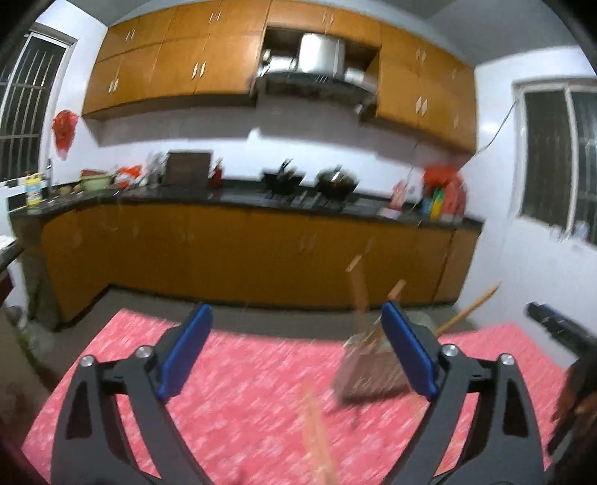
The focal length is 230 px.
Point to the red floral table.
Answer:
(231, 403)

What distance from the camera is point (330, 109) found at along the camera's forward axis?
1.711 metres

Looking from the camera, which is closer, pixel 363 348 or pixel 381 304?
pixel 363 348

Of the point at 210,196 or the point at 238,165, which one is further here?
the point at 238,165

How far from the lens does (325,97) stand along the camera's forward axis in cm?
153.8

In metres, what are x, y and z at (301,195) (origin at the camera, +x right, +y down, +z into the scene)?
(0.027, -0.343, 1.606)

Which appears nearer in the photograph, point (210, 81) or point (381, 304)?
point (210, 81)

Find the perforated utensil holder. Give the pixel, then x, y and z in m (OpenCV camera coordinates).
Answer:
(369, 373), at (0.102, 0.183, 0.275)

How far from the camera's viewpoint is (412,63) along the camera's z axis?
1268mm

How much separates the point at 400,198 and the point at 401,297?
34.25 inches

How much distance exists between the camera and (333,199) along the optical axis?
5.339 feet

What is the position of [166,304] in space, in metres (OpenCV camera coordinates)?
(-0.950, 0.440, 1.430)

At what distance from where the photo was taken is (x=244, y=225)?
4.458ft

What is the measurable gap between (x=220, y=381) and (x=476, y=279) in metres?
2.147

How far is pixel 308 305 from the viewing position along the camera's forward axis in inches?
62.61

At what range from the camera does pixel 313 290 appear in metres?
1.556

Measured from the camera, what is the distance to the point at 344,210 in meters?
1.432

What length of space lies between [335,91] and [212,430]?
6.058 feet

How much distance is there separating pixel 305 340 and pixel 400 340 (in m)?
1.367
